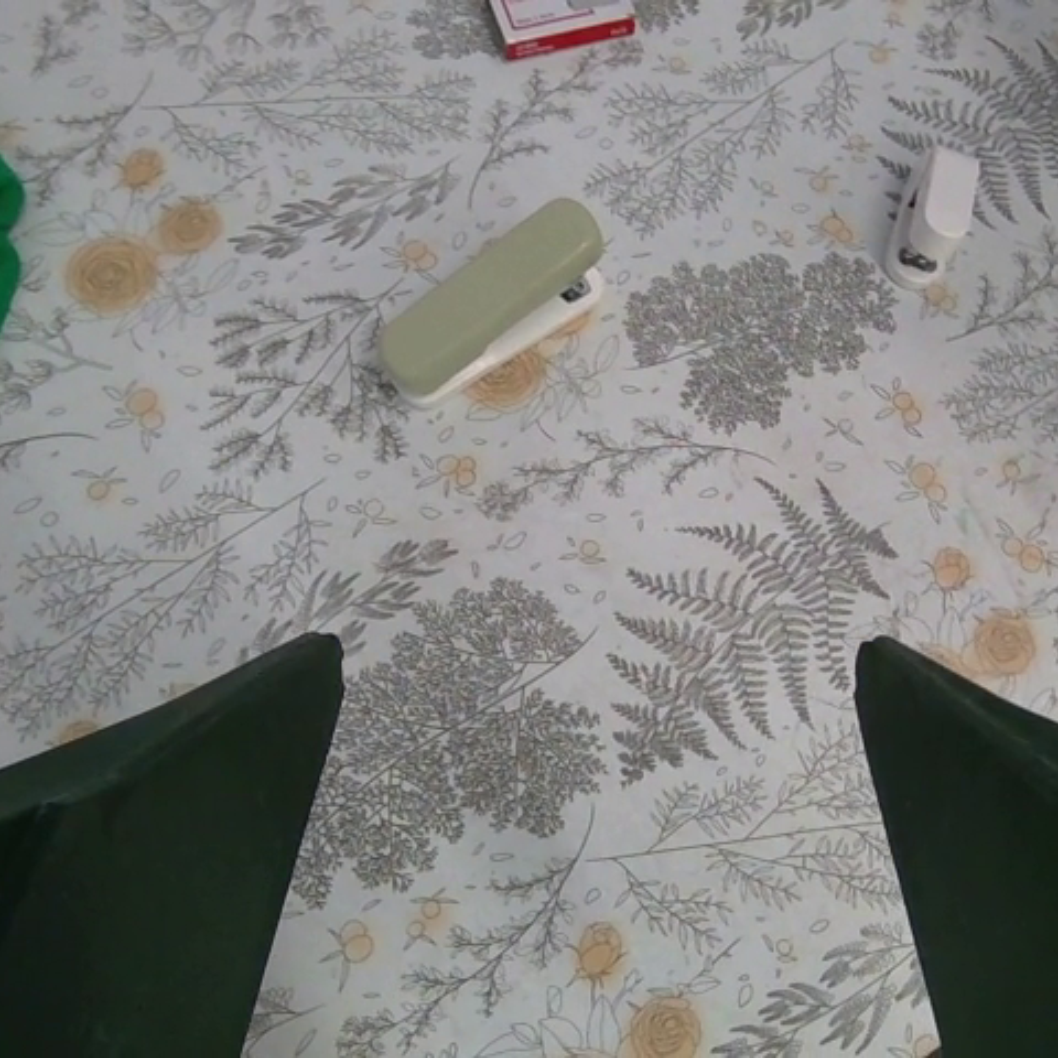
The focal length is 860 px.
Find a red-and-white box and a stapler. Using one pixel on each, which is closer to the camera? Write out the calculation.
Red-and-white box: pixel (556, 34), depth ≈ 42.2 cm
Stapler: pixel (532, 281), depth ≈ 34.7 cm
Comparison: 34.7 < 42.2
Answer: stapler
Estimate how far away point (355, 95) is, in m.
0.418
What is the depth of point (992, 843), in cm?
9.6
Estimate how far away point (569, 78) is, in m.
0.430
